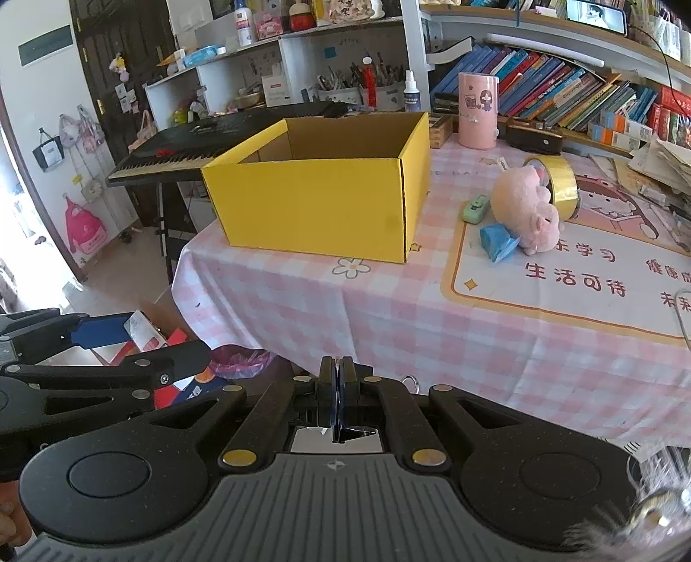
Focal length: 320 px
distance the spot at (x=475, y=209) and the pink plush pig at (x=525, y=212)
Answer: 8.8 cm.
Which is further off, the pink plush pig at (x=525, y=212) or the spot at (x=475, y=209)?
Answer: The spot at (x=475, y=209).
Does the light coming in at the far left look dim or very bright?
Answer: Very bright
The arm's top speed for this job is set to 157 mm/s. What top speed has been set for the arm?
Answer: 157 mm/s
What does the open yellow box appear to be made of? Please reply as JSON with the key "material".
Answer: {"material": "cardboard"}
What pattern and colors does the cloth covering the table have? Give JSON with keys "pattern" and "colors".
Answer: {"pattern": "checked", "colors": ["pink", "white"]}
